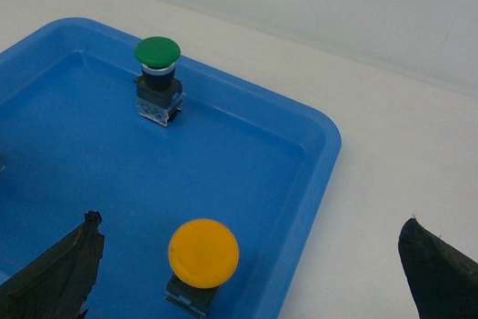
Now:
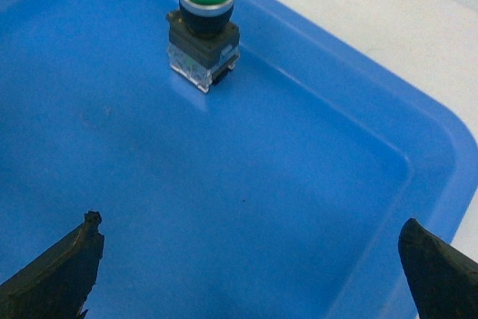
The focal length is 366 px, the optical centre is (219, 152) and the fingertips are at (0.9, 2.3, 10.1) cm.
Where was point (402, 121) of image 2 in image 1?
[293, 123]
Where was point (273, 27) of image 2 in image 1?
[203, 79]
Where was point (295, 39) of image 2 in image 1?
[218, 84]
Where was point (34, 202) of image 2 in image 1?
[63, 210]
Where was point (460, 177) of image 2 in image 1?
[328, 148]
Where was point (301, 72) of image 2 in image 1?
[226, 104]
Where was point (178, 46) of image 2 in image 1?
[144, 98]
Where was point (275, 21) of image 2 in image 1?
[204, 76]
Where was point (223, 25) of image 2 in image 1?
[170, 80]
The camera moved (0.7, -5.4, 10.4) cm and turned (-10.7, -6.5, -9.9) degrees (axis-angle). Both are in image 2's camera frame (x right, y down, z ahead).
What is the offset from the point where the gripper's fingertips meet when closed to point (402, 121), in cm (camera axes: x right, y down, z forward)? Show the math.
Same point in image 1: (293, 123)
Lens distortion: small
Without the rotation = (293, 123) rotated by (10.7, 6.5, 9.9) degrees = (351, 69)
Disparity in y = 69 - 121 = -52 px
Pixels from centre = 69 - 152 = -83 px
Depth = (focal length · move down - pixels from centre · move ahead) / disparity = (366 · (-5.4) - (-83) · 10.4) / (-52) = (-1976.4 - (-863.2)) / (-52) = -1113.2 / (-52) = 21.4 cm
Right of the camera = (x - centre x) · depth / focal length = (402 - 219) · 21.4 / 366 = 10.7 cm
Down from the camera = (y - centre y) · depth / focal length = (121 - 152) · 21.4 / 366 = -1.8 cm
From the fingertips = (right, down, depth) - fingertips = (10.7, -1.8, 21.4) - (0.9, 2.3, 10.1) = (9.8, -4.1, 11.3) cm
If I closed now, would that point be between the fingertips? no
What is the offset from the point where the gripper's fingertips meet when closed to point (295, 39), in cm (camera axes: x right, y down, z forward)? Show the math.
Same point in image 1: (218, 84)
Lens distortion: small
Without the rotation = (218, 84) rotated by (10.7, 6.5, 9.9) degrees = (279, 14)
Disparity in y = 14 - 39 = -25 px
Pixels from centre = 14 - 152 = -138 px
Depth = (focal length · move down - pixels from centre · move ahead) / disparity = (366 · (-5.4) - (-138) · 10.4) / (-25) = (-1976.4 - (-1435.2)) / (-25) = -541.2 / (-25) = 21.6 cm
Right of the camera = (x - centre x) · depth / focal length = (295 - 219) · 21.6 / 366 = 4.5 cm
Down from the camera = (y - centre y) · depth / focal length = (39 - 152) · 21.6 / 366 = -6.7 cm
From the fingertips = (right, down, depth) - fingertips = (4.5, -6.7, 21.6) - (0.9, 2.3, 10.1) = (3.6, -9.0, 11.5) cm
If I closed now, would that point be between the fingertips? no
